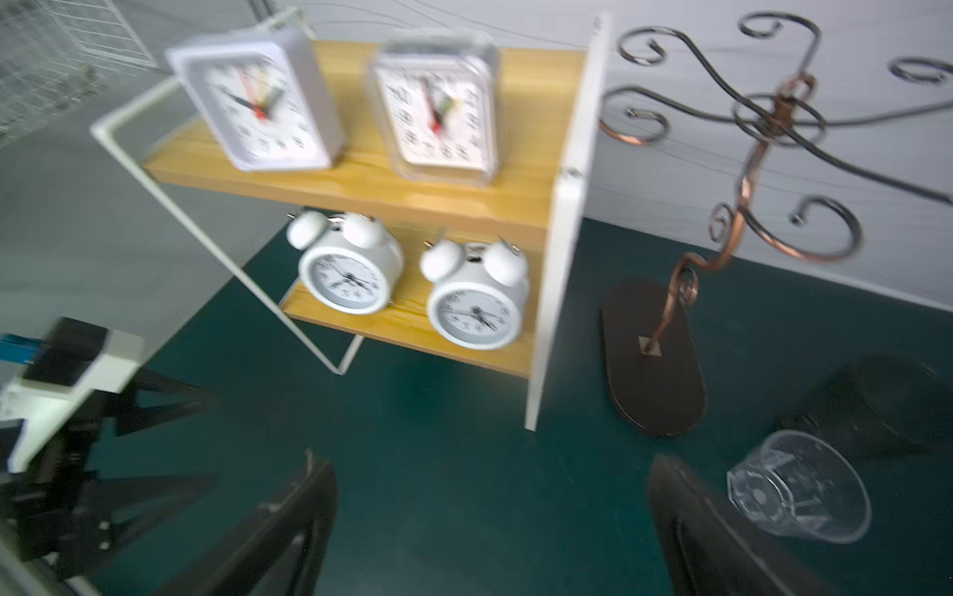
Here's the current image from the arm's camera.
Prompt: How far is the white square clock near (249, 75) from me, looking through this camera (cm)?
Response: 16.9

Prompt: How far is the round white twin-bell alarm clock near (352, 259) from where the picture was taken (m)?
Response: 0.297

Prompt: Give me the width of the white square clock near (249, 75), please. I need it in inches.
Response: 2.6

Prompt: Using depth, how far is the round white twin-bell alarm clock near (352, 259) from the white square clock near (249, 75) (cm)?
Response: 14.8

